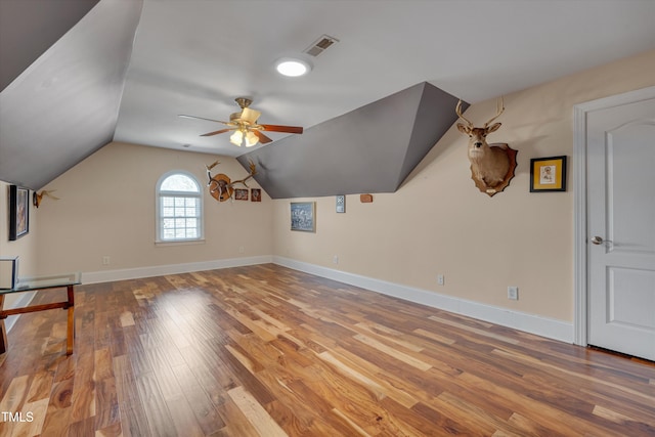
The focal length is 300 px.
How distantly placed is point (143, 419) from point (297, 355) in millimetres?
1176

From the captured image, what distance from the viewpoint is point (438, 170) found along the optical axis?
384cm

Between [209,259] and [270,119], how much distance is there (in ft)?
12.5

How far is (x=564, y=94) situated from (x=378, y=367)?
3.04 metres

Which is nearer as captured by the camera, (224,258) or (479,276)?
(479,276)

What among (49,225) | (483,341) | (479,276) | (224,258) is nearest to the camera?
(483,341)

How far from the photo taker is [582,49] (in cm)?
236

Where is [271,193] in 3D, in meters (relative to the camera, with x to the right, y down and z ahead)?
(-1.36, -0.60, 7.31)

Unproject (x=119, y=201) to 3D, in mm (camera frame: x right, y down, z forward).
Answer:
(-3889, -325, 5586)

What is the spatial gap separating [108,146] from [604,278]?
7290 mm

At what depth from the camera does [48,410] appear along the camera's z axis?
1880 millimetres

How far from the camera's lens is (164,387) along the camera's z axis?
2.15 metres

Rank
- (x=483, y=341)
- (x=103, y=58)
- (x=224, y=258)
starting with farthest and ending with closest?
(x=224, y=258)
(x=483, y=341)
(x=103, y=58)

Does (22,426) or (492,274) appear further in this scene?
(492,274)

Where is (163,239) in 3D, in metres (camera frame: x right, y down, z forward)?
(-3.32, 0.43, 6.04)

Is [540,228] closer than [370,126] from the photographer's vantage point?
Yes

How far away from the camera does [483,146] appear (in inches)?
118

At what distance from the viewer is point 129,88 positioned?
3.06 metres

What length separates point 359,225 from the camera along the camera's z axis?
5098mm

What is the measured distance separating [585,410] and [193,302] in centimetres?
418

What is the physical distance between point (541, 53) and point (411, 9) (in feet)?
4.30

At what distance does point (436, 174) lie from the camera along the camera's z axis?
3.87 m

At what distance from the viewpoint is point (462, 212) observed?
142 inches
